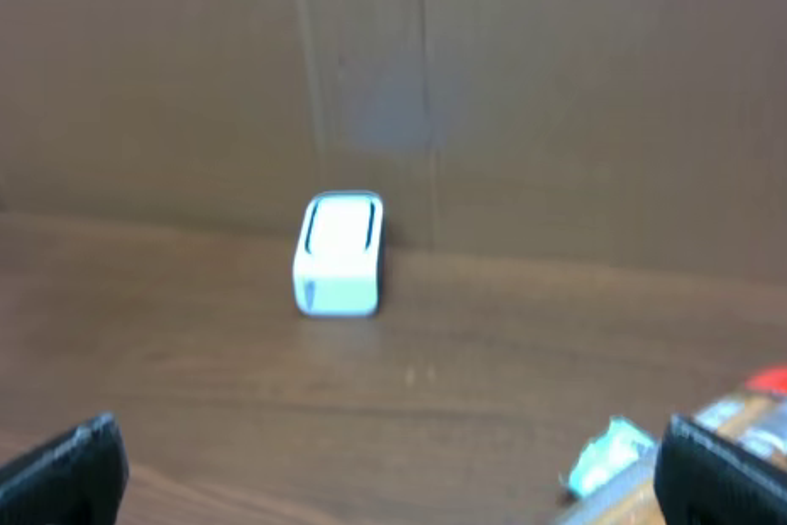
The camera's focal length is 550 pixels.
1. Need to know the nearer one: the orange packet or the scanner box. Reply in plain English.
Of the two, the orange packet and the scanner box, the one nearest the camera is the orange packet.
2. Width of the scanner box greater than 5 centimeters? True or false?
True
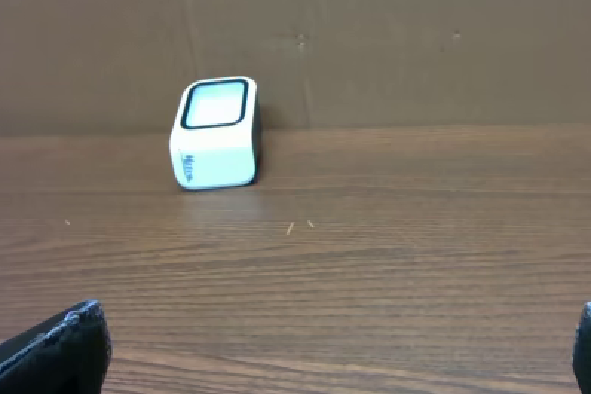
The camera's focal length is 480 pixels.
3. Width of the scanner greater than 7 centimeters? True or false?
True
